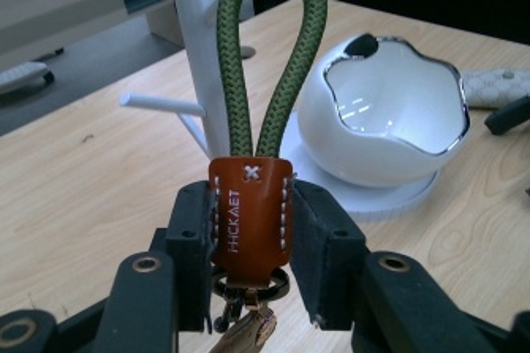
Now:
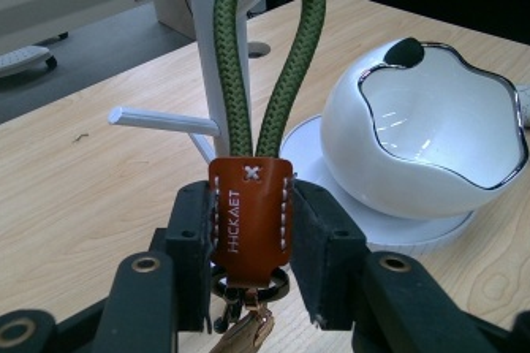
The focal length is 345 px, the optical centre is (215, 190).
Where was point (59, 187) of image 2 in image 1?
[70, 182]
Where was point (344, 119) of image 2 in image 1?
[314, 104]
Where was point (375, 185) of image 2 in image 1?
[344, 159]
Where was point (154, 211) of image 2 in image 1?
[157, 197]
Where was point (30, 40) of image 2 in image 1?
[30, 56]
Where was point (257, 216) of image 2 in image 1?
moved
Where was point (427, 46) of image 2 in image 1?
[383, 40]
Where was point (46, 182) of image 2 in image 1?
[59, 179]
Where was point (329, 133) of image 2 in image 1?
[304, 118]
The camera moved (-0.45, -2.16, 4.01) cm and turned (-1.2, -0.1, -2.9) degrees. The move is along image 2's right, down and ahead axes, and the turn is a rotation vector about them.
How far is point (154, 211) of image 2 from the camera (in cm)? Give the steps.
Same point in image 1: (157, 197)
Lens distortion: small
Without the rotation = (157, 197) rotated by (1.2, 0.1, 2.9) degrees = (158, 187)
Parallax in y = 187 - 211 = -24 px
Pixels from centre = 187 - 190 = -3 px
Depth = (focal length * move down - pixels from centre * move ahead) / parallax = (345 * (-2.16) - (-3) * 4.01) / (-24) = (-745.2 - (-12.03)) / (-24) = -733.17 / (-24) = 30.5 cm
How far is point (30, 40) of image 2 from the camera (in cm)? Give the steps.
Same point in image 1: (30, 56)
Lens distortion: small
Without the rotation = (30, 56) rotated by (1.2, 0.1, 2.9) degrees = (36, 38)
Parallax in x = 36 - 30 = 6 px, too small to triangulate
Depth by eye ≈ 121.7 cm
